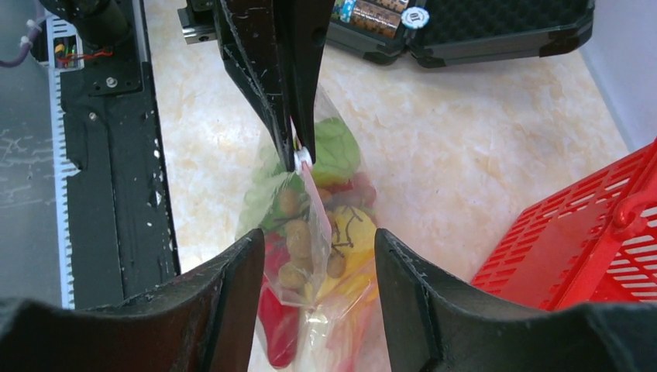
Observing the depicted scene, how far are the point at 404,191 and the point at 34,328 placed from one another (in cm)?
46.3

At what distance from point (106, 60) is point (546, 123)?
0.672 metres

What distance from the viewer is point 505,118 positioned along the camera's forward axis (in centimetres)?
52.8

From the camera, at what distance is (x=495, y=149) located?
0.510 meters

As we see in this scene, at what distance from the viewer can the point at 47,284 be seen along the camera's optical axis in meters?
0.390

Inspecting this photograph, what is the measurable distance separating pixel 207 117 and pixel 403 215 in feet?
1.011

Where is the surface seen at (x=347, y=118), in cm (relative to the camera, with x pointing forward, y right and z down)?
(49.6, 2.8, -10.2)

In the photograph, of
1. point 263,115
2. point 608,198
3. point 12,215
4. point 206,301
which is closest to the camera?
point 206,301

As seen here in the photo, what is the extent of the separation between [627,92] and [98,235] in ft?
2.716

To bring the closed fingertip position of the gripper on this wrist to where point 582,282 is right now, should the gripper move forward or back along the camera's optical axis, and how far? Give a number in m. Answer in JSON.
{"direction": "forward", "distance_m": 0.074}

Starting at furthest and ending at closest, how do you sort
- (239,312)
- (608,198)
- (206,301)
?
1. (608,198)
2. (239,312)
3. (206,301)

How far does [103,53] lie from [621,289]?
792 mm

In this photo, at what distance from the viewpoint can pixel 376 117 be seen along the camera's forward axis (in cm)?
50.2

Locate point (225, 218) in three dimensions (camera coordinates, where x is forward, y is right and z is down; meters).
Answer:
(0.439, -0.136, 0.039)

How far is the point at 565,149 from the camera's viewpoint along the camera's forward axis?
1.721 ft

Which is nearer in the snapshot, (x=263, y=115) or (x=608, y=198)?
(x=263, y=115)

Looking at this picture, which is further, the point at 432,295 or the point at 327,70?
the point at 327,70

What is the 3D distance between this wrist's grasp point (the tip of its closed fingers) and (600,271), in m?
0.208

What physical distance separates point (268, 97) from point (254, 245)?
8.0cm

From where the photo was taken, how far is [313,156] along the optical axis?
204 mm

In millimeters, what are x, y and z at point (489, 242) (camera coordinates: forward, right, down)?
(469, 226, 77)

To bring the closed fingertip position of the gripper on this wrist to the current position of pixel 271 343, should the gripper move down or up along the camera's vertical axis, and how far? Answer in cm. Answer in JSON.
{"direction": "down", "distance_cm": 13.9}

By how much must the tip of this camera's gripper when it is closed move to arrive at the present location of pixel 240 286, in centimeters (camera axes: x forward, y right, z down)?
(-4.6, -2.3, 1.0)

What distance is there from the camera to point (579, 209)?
0.326 metres

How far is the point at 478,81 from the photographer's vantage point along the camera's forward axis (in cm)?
54.0

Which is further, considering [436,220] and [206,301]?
[436,220]

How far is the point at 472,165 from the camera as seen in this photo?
0.499 metres
